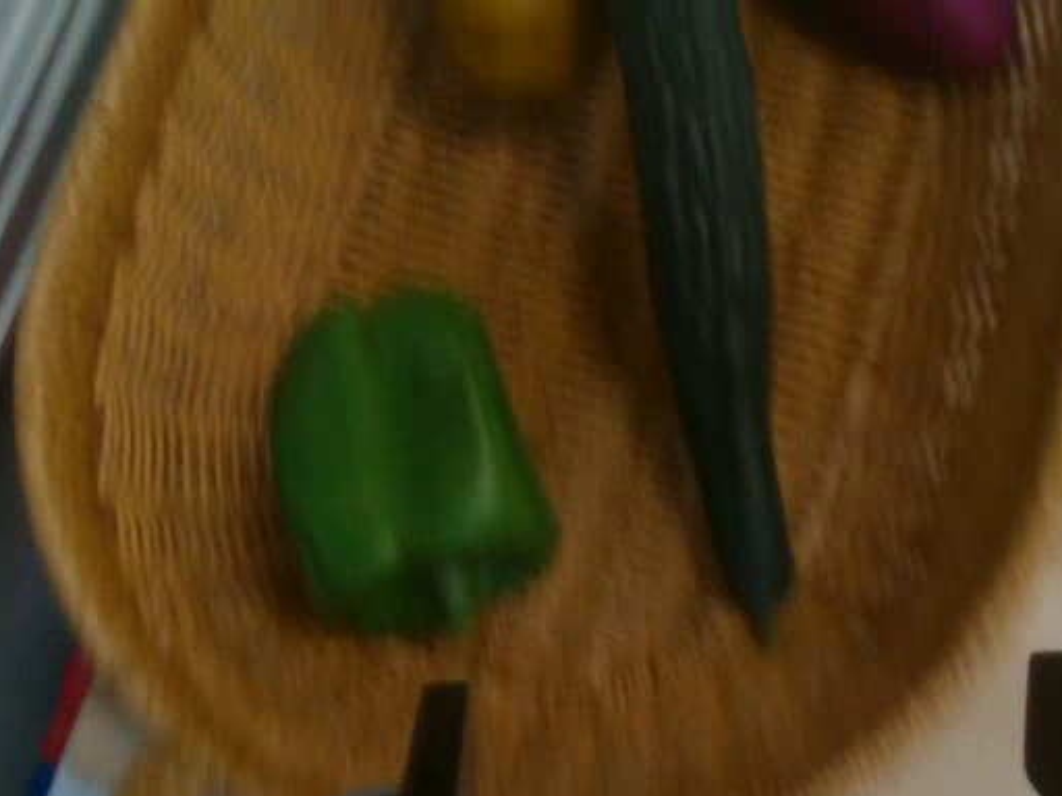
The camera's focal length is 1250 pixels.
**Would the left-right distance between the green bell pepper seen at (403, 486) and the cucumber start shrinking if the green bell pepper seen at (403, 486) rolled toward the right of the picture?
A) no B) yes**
B

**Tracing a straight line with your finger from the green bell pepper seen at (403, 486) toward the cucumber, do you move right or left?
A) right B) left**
A

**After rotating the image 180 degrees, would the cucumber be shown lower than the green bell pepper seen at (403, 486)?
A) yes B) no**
A

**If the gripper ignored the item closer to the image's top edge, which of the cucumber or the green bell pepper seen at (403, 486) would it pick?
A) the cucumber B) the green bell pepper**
B

